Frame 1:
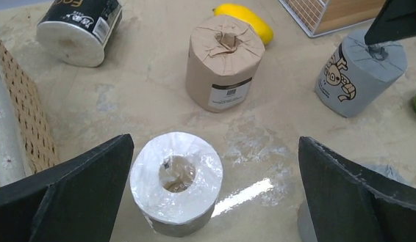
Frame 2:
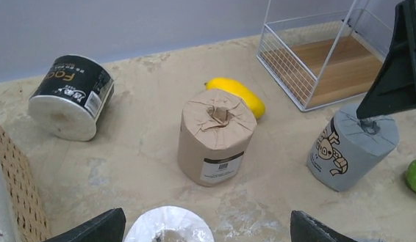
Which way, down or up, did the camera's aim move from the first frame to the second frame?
up
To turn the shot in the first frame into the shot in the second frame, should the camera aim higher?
yes
